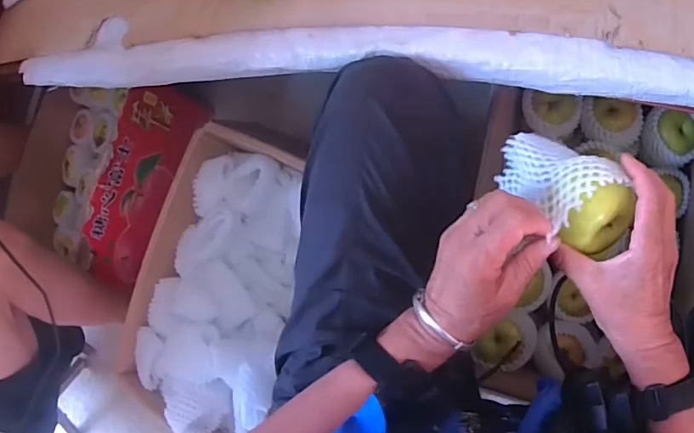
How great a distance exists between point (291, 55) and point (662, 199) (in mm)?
350

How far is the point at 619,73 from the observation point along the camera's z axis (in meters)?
0.374

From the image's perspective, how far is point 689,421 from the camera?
0.950 feet

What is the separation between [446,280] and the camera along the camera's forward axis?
0.344 meters

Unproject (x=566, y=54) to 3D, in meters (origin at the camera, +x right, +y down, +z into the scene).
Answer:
(0.176, -0.138, 0.390)

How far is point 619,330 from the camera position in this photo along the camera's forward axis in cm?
32.5

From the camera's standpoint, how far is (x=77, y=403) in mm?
1068

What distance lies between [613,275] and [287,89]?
78.3 centimetres

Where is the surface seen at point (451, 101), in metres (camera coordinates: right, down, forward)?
(0.090, -0.103, 0.449)

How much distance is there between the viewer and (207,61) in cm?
52.0

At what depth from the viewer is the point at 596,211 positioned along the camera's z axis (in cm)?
32.9

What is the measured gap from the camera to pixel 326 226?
0.419 m

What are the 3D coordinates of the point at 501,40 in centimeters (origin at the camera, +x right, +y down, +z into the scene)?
(12.4, -15.1, 41.0)

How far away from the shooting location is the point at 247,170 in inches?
26.93
